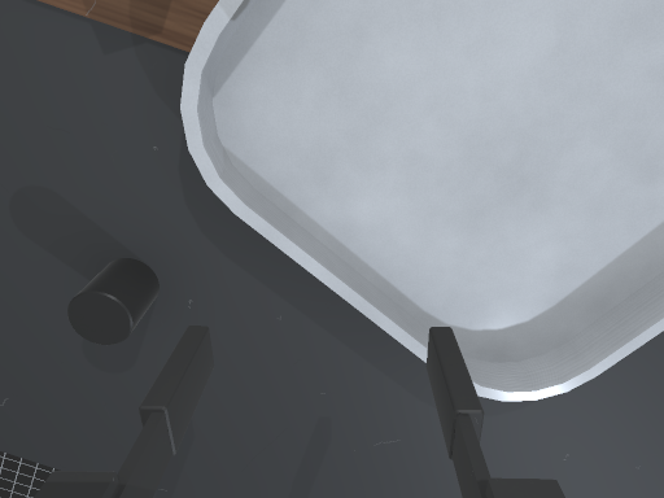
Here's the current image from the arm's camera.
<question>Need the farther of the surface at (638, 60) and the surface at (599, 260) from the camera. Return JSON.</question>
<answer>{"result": "surface at (599, 260)"}</answer>
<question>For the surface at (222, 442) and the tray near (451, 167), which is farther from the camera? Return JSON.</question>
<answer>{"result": "surface at (222, 442)"}</answer>
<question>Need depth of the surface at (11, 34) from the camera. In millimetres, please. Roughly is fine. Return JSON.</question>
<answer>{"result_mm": 201}</answer>
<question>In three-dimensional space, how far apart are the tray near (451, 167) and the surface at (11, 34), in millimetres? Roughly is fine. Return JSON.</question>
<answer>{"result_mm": 212}</answer>
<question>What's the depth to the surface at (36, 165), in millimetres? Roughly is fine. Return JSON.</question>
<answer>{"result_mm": 226}</answer>
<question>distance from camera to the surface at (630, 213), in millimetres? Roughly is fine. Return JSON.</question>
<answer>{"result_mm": 227}</answer>
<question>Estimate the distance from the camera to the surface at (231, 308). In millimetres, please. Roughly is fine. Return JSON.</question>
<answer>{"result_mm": 260}</answer>
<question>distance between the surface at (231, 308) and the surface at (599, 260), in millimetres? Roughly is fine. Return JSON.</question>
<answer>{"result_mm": 205}</answer>
